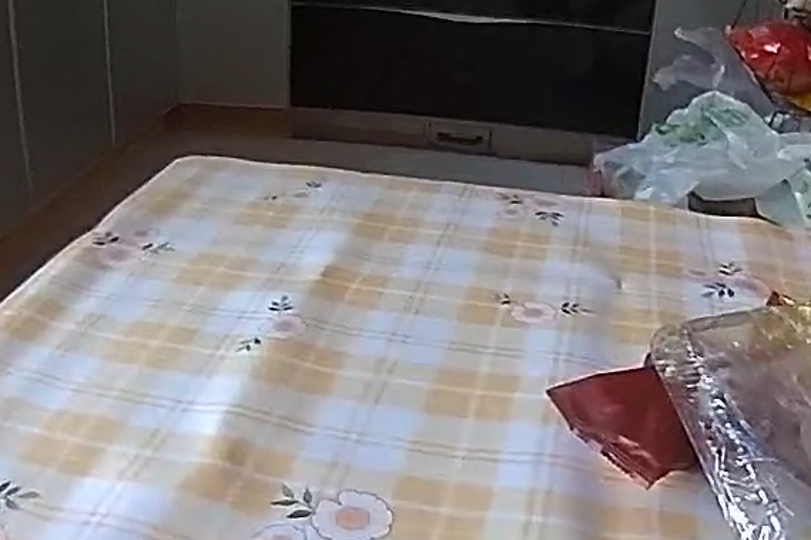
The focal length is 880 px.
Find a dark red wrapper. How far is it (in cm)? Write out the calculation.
Position in the image: (617, 409)
Endpoints: (591, 444), (673, 404)
Size in pixels = sqrt((673 - 591)^2 + (444 - 404)^2) = 91 px
Real size: about 4.5 cm
Distance = focal length * real size / size in pixels = 880 * 4.5 / 91 = 43.5 cm
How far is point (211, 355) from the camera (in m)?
0.511
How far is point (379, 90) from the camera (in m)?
2.133
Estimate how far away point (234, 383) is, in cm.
48.7
